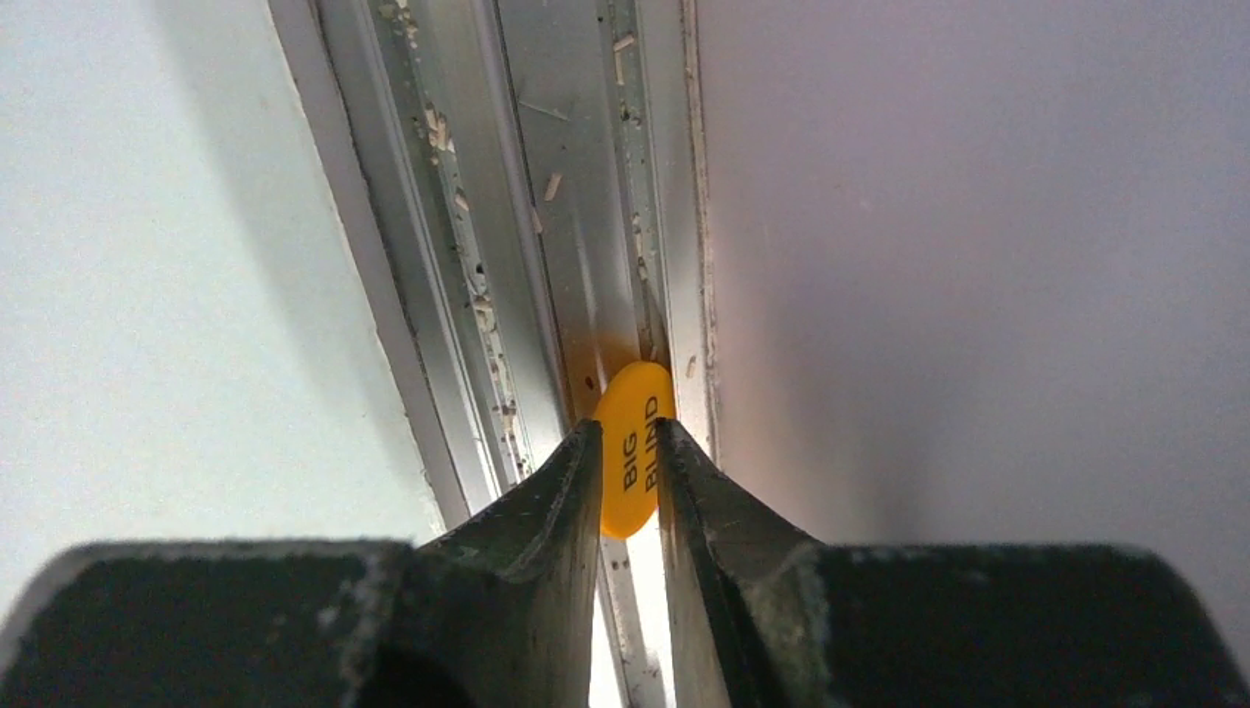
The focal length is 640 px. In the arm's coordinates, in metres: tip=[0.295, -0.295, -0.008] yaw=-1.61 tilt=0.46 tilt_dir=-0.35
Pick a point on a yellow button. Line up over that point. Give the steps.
Yellow button: pixel (636, 401)
Where the gripper would land: (619, 397)
Error right in the picture ≈ 0.004 m
Error up in the picture ≈ -0.002 m
Picture right, in the arm's axes = (cos(yaw), sin(yaw)) = (cos(-1.61), sin(-1.61)) = (-0.039, -0.999)
Picture up, in the arm's axes = (-sin(yaw), cos(yaw)) = (0.999, -0.039)
Move = error right × picture right + error up × picture up = 0.004 × (-0.039, -0.999) + (-0.002) × (0.999, -0.039) = (-0.002, -0.004) m
New position = tip + move = (0.295, -0.295) + (-0.002, -0.004) = (0.293, -0.299) m
Distance to move = √((-0.002)² + (-0.004)²) = 0.004 m
Already lined up (within 0.02 m)? 0.004 < 0.02, so yes
